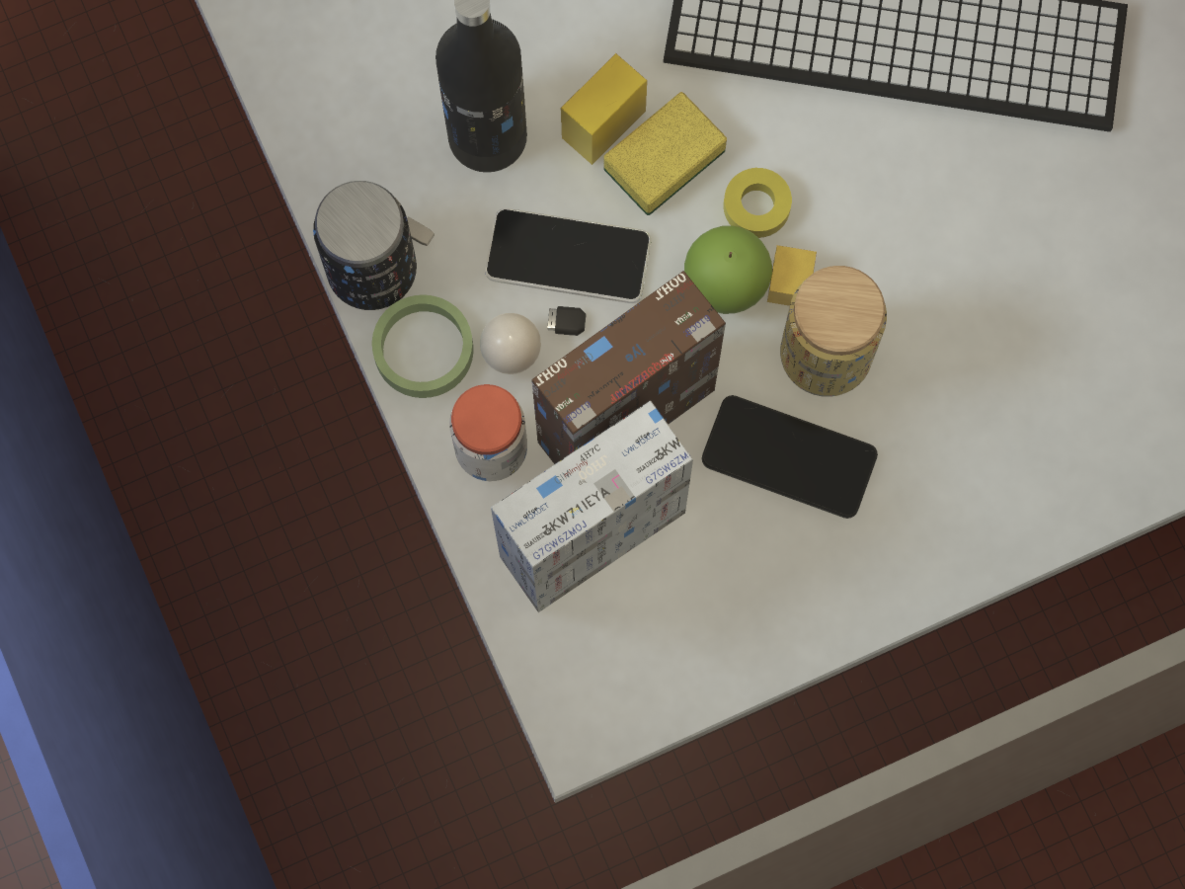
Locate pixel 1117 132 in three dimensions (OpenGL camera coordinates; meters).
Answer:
(0.503, 0.299, -2.369)

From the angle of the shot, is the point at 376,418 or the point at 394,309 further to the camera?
the point at 376,418

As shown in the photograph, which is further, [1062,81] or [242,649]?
[242,649]

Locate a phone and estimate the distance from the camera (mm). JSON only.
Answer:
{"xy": [568, 255], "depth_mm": 2331}

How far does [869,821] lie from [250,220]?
1.447 m

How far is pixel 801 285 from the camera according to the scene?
218.5cm

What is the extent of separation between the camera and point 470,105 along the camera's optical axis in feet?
7.224

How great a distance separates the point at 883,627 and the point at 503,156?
0.566 meters

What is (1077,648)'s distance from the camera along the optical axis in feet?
9.527

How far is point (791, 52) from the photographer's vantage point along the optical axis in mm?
2376

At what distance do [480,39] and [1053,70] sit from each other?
0.593m

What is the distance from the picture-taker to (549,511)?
6.789 ft

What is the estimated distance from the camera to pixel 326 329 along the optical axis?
3.005 m

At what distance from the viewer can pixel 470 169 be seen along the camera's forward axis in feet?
7.748

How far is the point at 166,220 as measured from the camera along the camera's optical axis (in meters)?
3.041

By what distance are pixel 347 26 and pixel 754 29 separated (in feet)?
1.296

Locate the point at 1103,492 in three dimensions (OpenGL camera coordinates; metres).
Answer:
(0.471, -0.044, -2.280)
